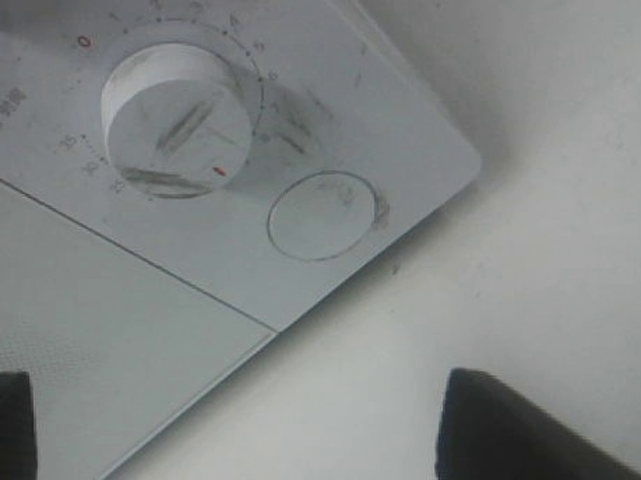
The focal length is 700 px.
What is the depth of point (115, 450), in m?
0.275
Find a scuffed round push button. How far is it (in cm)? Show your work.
Location: (326, 216)
Edge pixels: (270, 216), (374, 216)
Apparent size = 374 - 270 = 104 px
Physical size ~ 3.4 cm
Depth = focal length * physical size / apparent size = 700 * 3.4 / 104 = 22.9 cm
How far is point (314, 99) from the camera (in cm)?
18.8
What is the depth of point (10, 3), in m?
0.157
